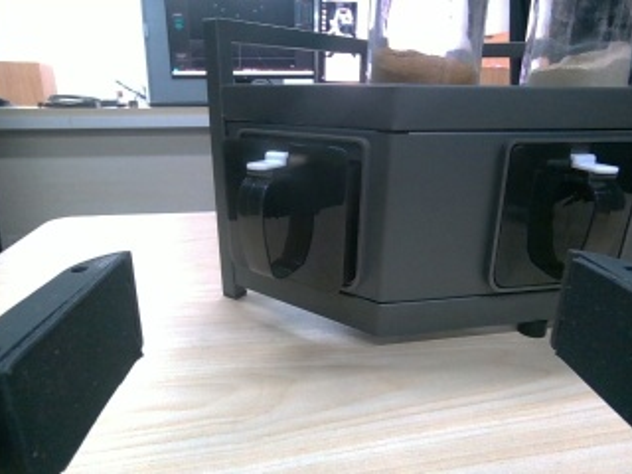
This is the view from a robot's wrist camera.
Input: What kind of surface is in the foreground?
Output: A light wood-grain tabletop.
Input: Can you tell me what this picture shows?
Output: A dark rack with glossy black, handled containers set into it and clear jars of powdery contents on top stands on a table, with a screen in the background and black gripper fingers at the edges.
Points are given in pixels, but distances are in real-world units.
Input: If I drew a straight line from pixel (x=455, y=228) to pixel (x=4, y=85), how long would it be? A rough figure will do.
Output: 390cm
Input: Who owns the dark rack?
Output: Can't tell from the photo.
